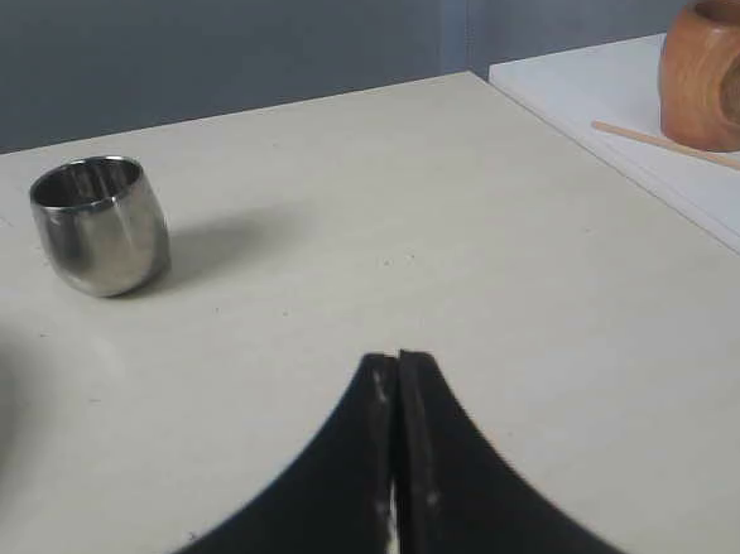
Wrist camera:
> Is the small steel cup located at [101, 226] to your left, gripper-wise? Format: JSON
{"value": true}
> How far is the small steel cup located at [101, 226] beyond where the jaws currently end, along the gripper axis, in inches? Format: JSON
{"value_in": 10.2}
